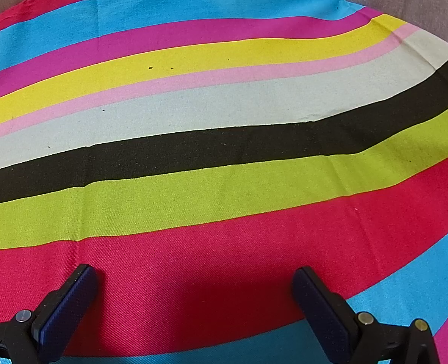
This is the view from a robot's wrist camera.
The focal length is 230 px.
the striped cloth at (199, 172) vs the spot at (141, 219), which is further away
striped cloth at (199, 172)
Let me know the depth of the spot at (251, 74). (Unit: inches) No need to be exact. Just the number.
9
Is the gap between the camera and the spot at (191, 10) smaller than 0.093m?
no
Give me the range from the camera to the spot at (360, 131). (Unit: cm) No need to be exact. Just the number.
19
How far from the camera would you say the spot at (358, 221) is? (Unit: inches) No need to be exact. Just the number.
5
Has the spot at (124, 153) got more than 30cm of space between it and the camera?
no
